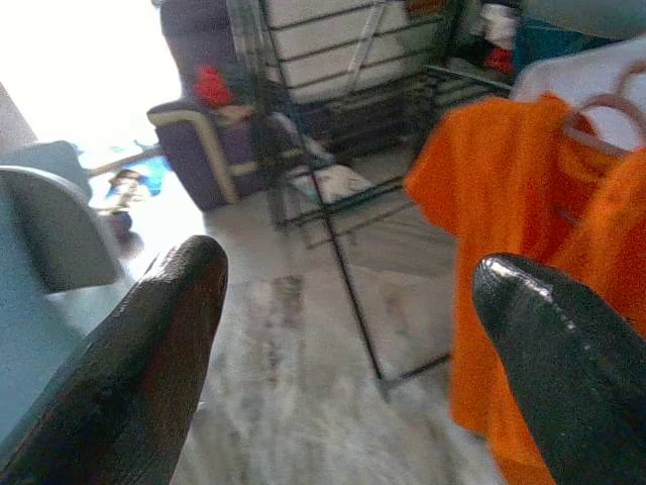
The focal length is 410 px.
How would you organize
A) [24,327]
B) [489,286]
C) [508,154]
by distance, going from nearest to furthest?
[489,286]
[508,154]
[24,327]

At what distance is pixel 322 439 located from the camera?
2.847ft

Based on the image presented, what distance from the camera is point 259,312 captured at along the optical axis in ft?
3.865

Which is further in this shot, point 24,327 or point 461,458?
point 461,458

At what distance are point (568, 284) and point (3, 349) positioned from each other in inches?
22.70

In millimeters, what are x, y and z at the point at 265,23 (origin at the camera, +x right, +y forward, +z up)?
(-111, 757, 404)

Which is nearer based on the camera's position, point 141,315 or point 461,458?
point 141,315

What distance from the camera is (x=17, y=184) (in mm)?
508

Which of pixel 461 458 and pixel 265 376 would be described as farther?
pixel 265 376

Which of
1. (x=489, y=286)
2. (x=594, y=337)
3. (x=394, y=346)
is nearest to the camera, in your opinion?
(x=594, y=337)

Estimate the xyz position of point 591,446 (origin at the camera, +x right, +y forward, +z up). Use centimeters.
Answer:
(4.1, 6.2, -3.1)

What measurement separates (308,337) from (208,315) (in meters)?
1.019

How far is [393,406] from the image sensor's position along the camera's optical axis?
2.933 ft

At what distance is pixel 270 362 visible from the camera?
1.041 meters

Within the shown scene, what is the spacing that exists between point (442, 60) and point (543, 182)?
90.5 centimetres

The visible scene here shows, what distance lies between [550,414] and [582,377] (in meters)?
0.013

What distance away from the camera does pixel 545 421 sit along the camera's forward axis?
0.242 ft

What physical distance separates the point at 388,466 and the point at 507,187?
2.147 feet

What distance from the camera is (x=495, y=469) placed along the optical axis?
76.3 cm

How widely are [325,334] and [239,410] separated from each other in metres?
0.279

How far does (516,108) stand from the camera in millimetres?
356

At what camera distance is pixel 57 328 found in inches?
19.66

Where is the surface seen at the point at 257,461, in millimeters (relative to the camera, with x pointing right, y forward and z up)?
(-143, 855, -462)
